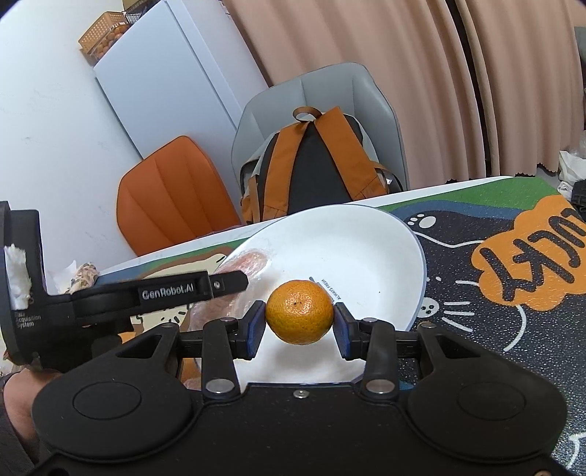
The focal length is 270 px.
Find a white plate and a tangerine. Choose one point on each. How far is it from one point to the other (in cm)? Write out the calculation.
White plate: at (388, 256), depth ≈ 21.5 cm
Tangerine: at (299, 312), depth ≈ 12.6 cm
Offset across the image ≈ 7.5 cm
Depth offset = 21.5 - 12.6 = 8.9 cm
Distance = √(offset across the image² + depth offset²) = √(7.5² + 8.9²) = 11.6 cm
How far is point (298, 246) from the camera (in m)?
0.282
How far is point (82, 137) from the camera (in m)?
0.761
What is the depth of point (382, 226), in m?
0.230
